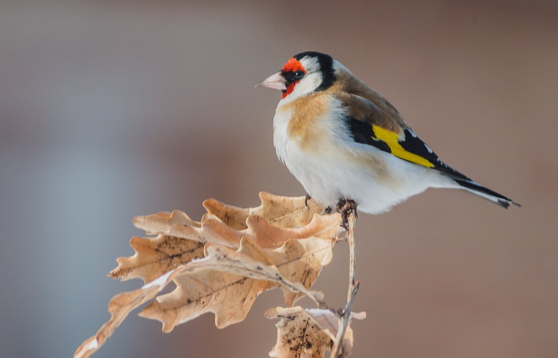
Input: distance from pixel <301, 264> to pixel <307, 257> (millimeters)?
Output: 3 mm.
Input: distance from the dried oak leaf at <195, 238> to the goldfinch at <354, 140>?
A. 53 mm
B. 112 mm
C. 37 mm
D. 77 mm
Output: B
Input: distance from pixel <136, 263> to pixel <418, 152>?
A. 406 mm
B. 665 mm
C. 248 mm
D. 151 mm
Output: D
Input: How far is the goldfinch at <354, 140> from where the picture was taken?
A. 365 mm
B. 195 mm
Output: A
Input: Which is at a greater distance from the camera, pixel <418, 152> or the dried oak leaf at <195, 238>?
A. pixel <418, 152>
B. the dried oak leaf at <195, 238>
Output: A
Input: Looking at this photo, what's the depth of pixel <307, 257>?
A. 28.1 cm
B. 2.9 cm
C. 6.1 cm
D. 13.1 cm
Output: A
